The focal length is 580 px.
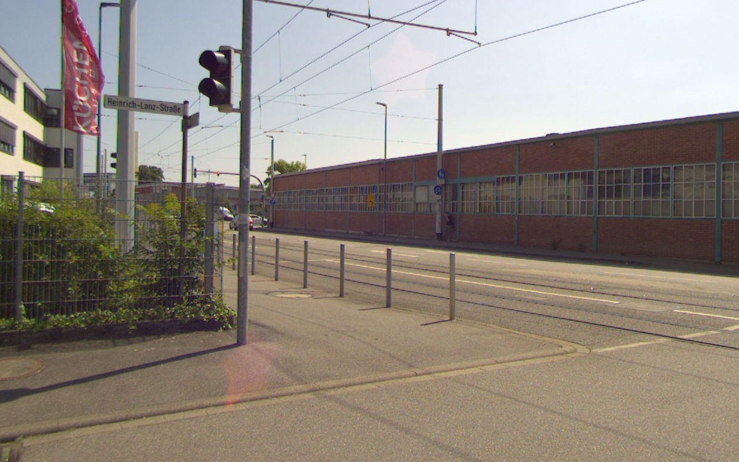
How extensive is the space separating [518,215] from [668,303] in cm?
2049

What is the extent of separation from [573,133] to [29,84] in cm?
4122

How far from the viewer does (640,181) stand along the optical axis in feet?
80.4

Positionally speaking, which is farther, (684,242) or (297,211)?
(297,211)

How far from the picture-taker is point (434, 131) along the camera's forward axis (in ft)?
117

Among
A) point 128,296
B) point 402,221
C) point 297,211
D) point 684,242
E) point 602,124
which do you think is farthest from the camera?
point 297,211

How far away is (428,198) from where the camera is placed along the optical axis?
123 ft

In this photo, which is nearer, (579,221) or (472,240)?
(579,221)

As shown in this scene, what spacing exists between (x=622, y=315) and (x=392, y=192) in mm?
32815

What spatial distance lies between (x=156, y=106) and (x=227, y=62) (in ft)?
5.38

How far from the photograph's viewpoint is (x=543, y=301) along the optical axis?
10.0 metres

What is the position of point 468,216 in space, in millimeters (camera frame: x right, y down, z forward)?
(5704, -826, 33571)

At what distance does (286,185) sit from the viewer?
199 feet

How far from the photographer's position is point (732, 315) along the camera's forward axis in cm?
876

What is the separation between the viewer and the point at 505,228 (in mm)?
30928

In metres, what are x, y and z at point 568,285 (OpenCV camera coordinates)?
(4.17, 1.08, 12.38)

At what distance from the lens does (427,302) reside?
988cm

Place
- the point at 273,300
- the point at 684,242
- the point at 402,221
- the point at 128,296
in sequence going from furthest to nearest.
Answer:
the point at 402,221 > the point at 684,242 > the point at 273,300 > the point at 128,296

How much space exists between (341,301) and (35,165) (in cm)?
4829

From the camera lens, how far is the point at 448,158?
1390 inches

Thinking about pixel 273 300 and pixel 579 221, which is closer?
pixel 273 300

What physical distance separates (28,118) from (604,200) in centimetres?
4240

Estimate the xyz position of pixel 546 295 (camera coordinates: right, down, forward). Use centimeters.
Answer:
(322, 112, 1077)
